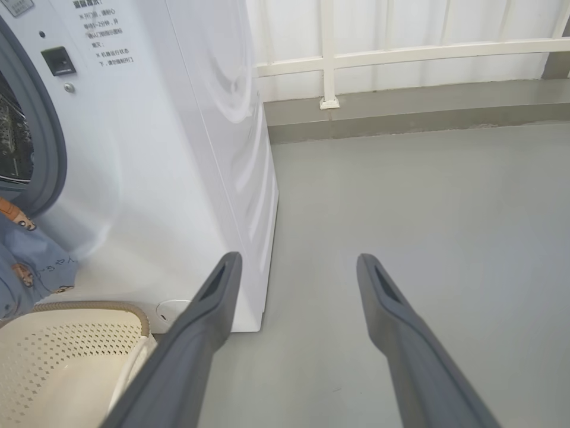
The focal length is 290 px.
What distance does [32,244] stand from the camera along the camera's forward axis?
0.351m

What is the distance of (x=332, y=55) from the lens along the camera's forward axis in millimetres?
911

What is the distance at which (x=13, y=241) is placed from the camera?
13.21 inches

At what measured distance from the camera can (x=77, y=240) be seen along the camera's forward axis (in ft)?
1.274

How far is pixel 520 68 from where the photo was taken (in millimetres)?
1026

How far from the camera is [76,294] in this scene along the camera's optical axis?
1.467 feet

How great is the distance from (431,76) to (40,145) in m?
1.207

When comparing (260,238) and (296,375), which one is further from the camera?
(260,238)

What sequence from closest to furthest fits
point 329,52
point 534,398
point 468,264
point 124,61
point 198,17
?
point 124,61 < point 198,17 < point 534,398 < point 468,264 < point 329,52

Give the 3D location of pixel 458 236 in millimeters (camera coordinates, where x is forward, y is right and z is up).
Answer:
(607, 371, -50)

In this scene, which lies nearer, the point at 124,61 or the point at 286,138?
the point at 124,61

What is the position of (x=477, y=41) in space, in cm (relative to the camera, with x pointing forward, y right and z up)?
(91.6, 63.4, 56.9)

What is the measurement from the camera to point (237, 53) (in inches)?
16.82

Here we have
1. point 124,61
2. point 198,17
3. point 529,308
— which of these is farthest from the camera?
point 529,308

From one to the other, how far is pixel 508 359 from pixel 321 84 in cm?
98.0

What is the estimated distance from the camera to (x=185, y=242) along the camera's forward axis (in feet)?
1.176

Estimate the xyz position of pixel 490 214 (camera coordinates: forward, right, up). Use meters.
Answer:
(0.642, 0.469, -0.001)

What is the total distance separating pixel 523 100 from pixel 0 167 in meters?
1.363

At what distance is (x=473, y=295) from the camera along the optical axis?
0.499m

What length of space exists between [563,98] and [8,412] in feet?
5.215

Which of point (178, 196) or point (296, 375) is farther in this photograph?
point (296, 375)

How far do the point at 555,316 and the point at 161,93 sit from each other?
637 millimetres

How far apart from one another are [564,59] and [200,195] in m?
1.429
